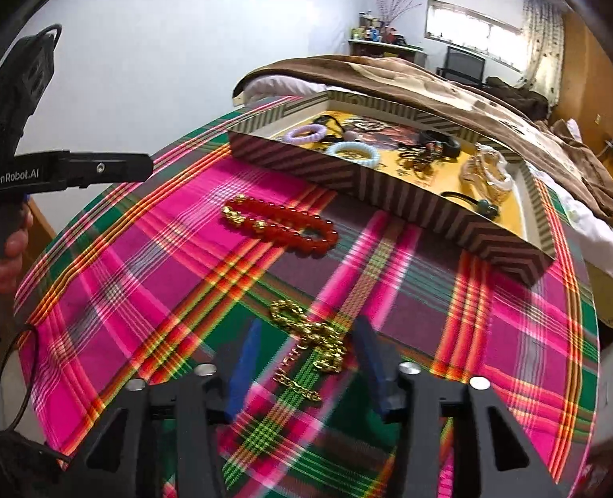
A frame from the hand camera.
Is it the case that the spot at pixel (127, 341) is closer to the camera than the plaid cloth at pixel (148, 272)?
=> Yes.
What's the straight distance from the plaid cloth at pixel (148, 272) over to the spot at pixel (127, 341)? Answer in inches. Tell me briefly.
=> My estimate is 2.1in.
i need the depth for the spot at pixel (165, 99)
Answer in inches. Tell me briefly.
=> 38.4in from the camera.
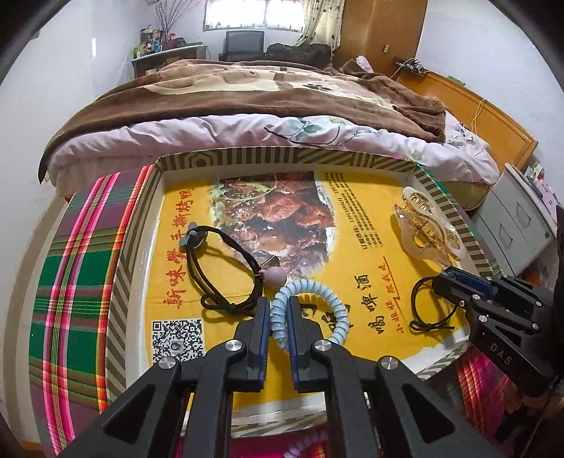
Is it the case that the spot at pixel (149, 171) is closer to the camera than the spot at pixel (130, 132)?
=> Yes.
What's the straight distance from the spot at pixel (411, 142) over to the striped-rim tray at pixel (282, 156)? Answer in inches. Tell me briefly.
=> My estimate is 23.8in.
i need the depth for the striped-rim tray at pixel (282, 156)
Answer in inches. Tell me briefly.
=> 8.7in from the camera.
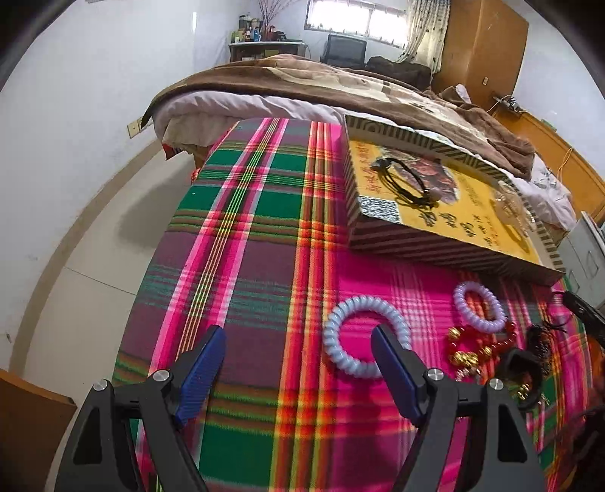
Is it the case that the spot at pixel (396, 436) is closer to the camera than the spot at pixel (253, 157)?
=> Yes.
What's the straight distance from the spot at pixel (226, 356) over to the spot at pixel (214, 256)? Answer in inches. Tell me briefly.
=> My estimate is 2.8in.
i need the depth for the spot at pixel (176, 87)
Answer in inches. Tell me briefly.
=> 18.8in from the camera.
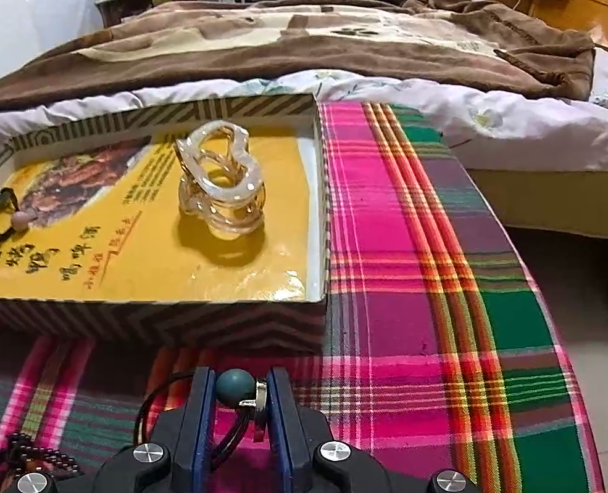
Is it the case that the teal bead at pixel (234, 387) is closer to the camera than the striped box tray at pixel (116, 317)?
=> Yes.
What's the straight distance from the teal bead at pixel (234, 387) over to the striped box tray at pixel (116, 317)? Answer in inches. Tell me briefly.
=> My estimate is 2.7in.
i need the depth for the spot at pixel (497, 228)
Answer in inches. Tell me briefly.
=> 9.0in from the camera.
